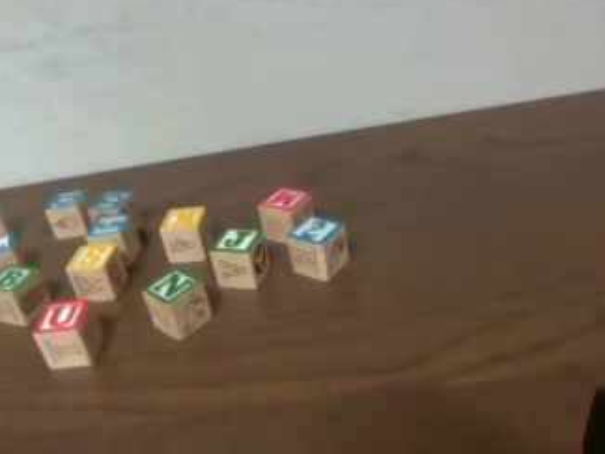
- Given point 294,247 and point 514,105, return the one closer to the camera.
- Pretty sure it's point 294,247.
- What's nearer the camera in this picture, point 251,32 or point 55,357?
- Point 55,357.
- What distance is point 409,189 from the camera at?
- Roughly 20 inches.
- At what distance from the camera does point 40,232 appear?
- The camera is 21 inches from point 40,232.
- How far back from the lens is point 101,118?
- Estimated at 24 inches.
- How far does point 40,232 sit from point 514,105?
- Around 18 inches, point to point.
